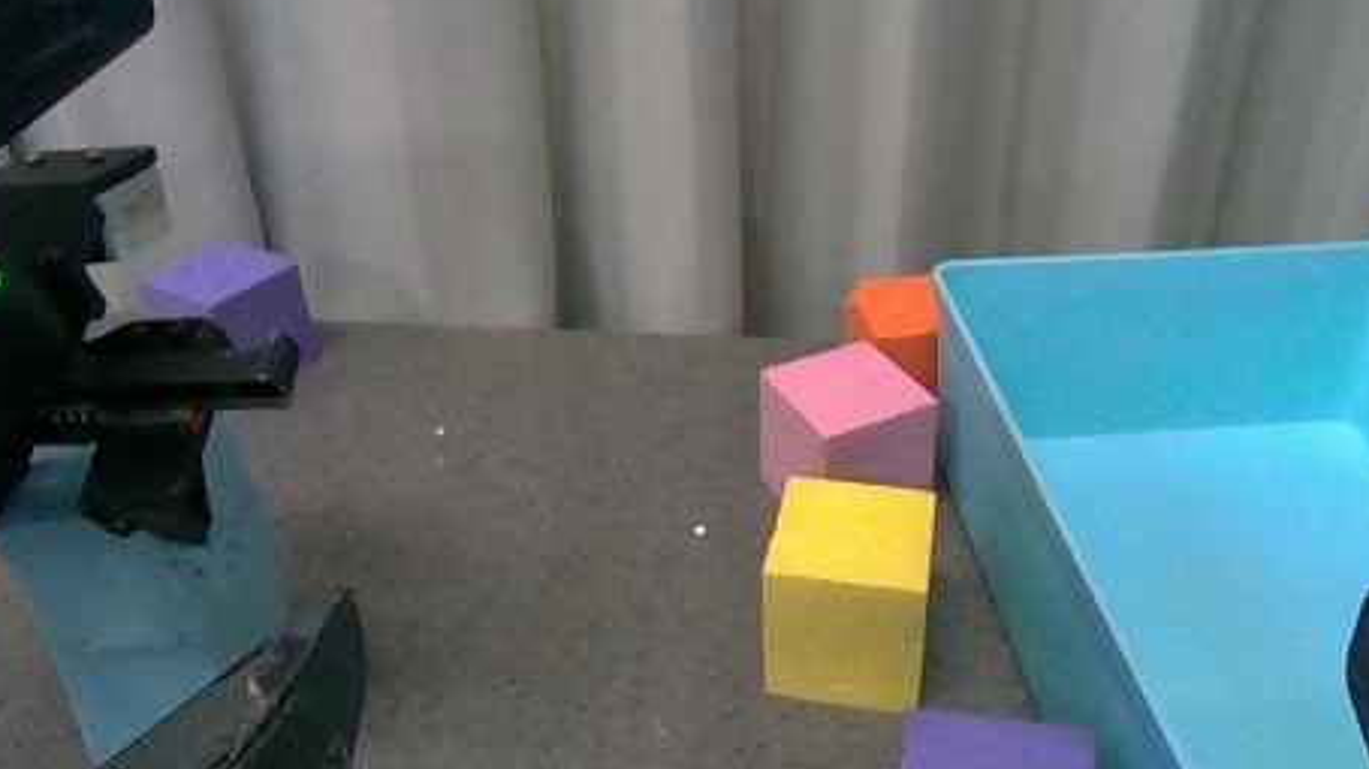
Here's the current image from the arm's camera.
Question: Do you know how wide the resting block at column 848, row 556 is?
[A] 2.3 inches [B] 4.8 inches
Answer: [A] 2.3 inches

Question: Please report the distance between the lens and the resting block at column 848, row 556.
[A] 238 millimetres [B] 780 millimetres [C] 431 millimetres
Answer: [C] 431 millimetres

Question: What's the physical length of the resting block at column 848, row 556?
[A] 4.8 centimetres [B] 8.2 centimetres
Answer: [B] 8.2 centimetres

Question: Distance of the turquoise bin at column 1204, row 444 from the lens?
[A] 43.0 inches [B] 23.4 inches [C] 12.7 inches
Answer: [B] 23.4 inches

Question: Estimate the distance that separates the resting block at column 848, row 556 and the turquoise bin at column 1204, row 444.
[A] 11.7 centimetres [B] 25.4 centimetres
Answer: [B] 25.4 centimetres

